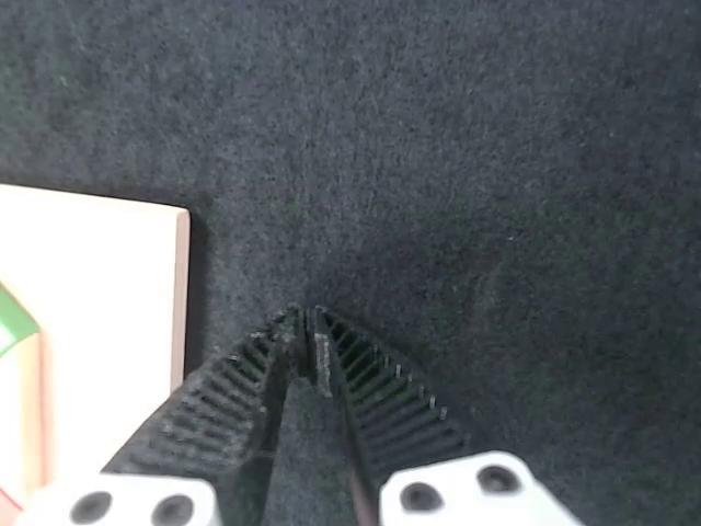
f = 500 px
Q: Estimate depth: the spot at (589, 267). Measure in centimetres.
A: approximately 11.8 centimetres
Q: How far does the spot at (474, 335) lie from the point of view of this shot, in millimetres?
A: approximately 122 millimetres
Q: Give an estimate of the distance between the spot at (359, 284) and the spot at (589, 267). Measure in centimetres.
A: approximately 5.4 centimetres
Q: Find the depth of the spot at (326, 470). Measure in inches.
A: approximately 5.2 inches
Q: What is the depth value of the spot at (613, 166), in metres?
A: approximately 0.113 metres
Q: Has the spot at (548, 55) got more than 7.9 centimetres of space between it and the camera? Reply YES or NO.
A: YES
